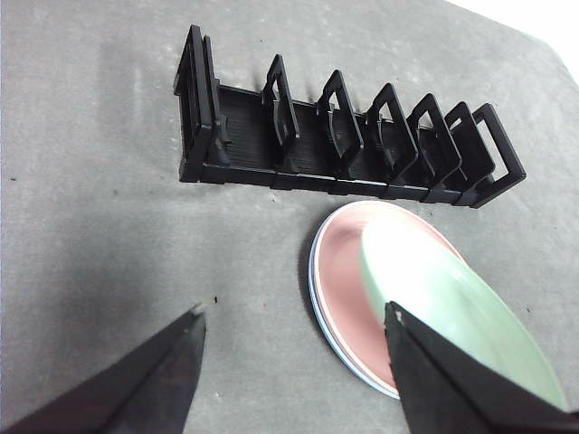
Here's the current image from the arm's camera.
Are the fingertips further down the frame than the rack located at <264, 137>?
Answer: yes
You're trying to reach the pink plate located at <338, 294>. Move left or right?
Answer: right
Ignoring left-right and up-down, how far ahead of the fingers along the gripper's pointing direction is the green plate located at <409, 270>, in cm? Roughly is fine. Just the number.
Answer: 29
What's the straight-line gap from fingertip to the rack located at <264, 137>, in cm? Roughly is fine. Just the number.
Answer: 34
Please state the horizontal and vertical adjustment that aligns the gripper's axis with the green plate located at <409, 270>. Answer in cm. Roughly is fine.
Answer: right by 12 / down by 14
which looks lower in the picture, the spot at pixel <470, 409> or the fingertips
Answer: the spot at pixel <470, 409>
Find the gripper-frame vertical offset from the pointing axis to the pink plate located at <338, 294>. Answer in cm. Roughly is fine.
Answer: down by 14
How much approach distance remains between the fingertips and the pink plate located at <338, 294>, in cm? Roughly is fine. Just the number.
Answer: 24
